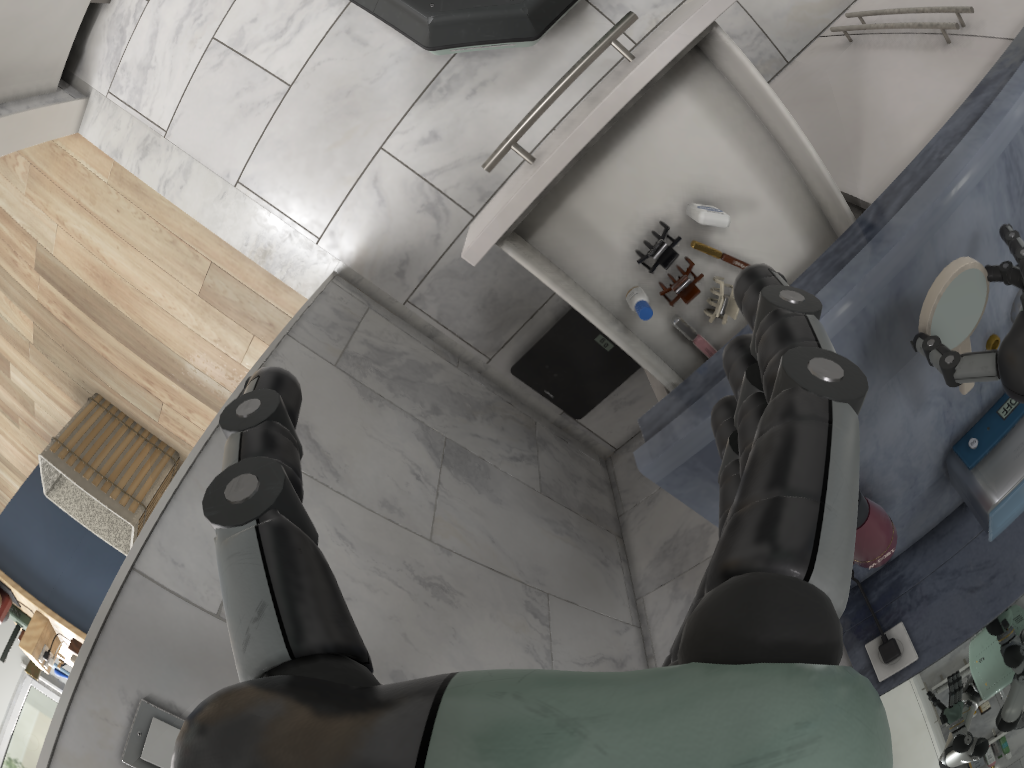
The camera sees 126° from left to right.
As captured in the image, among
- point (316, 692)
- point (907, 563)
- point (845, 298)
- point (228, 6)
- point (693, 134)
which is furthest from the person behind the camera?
point (228, 6)

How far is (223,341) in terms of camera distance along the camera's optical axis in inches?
52.34

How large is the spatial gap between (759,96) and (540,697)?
57.1 cm

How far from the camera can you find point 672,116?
0.46 m

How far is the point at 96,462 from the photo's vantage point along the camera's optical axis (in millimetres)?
1280

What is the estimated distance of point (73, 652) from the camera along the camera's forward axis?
1.04 m

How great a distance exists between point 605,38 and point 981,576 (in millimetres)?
1006

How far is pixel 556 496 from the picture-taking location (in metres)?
1.24

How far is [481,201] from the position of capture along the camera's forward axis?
1.12 m

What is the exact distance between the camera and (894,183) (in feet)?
1.17

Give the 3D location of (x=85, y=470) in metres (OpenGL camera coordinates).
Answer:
(-1.634, -0.331, -1.227)

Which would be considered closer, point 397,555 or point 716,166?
point 716,166

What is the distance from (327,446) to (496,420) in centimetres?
56.7

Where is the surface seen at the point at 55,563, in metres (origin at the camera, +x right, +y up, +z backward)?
(-1.895, -0.745, -1.153)

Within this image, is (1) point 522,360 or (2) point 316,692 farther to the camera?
(1) point 522,360

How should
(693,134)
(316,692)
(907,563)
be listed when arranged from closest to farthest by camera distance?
(316,692), (693,134), (907,563)

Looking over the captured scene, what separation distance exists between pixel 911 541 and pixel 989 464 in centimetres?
28.7

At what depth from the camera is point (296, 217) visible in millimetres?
1120

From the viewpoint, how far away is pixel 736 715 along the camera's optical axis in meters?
0.03

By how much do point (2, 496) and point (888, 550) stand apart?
488.8 cm

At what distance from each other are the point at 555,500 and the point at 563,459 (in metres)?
0.21

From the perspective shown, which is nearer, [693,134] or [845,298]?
[845,298]

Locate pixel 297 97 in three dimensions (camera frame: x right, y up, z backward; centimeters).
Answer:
(-54.4, 72.7, -93.6)
